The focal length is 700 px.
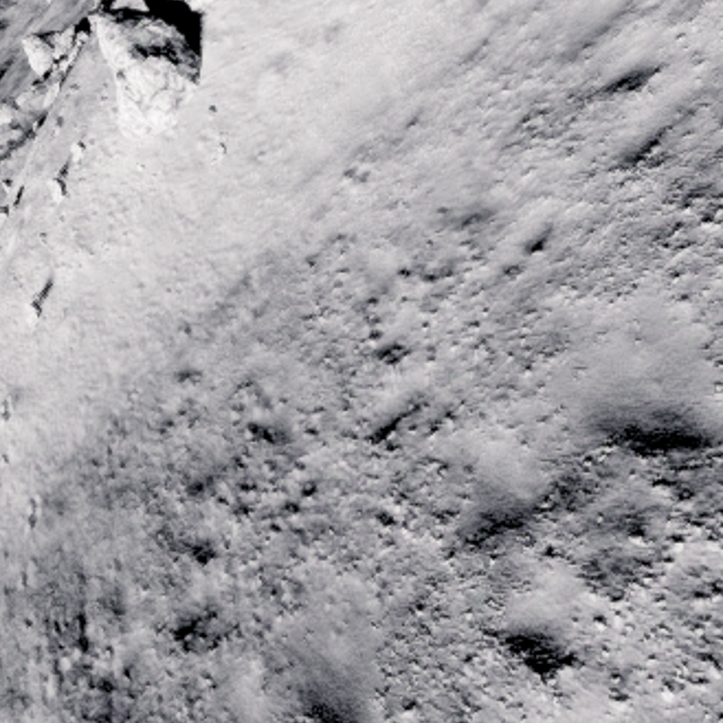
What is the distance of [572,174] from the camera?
25.5 ft

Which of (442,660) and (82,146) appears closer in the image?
(442,660)

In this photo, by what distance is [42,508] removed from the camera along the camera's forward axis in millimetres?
15311

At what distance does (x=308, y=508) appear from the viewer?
907 centimetres

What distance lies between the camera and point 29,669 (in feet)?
41.2

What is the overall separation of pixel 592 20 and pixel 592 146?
1.99m

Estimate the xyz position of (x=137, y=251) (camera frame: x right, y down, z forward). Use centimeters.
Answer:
(-559, -279, 1702)

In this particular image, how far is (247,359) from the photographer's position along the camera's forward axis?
11.9 m

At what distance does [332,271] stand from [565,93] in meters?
4.34

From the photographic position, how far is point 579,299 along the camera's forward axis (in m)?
7.01

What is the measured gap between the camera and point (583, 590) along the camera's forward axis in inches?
227

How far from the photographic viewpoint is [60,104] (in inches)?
902

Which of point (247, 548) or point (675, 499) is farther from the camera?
point (247, 548)

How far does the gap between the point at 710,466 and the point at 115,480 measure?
1101 cm

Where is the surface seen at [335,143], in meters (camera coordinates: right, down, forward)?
(-0.50, -4.04, 12.60)

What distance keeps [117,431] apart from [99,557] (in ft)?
9.08

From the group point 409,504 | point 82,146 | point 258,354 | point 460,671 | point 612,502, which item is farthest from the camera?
point 82,146

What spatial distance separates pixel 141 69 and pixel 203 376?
335 inches

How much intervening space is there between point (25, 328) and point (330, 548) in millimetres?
15208

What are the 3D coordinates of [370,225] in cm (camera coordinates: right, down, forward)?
(11, -214, 1068)

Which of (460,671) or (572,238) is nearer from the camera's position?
(460,671)

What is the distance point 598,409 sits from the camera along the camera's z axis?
6.31m

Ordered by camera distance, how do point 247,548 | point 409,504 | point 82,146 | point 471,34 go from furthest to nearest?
point 82,146 → point 471,34 → point 247,548 → point 409,504
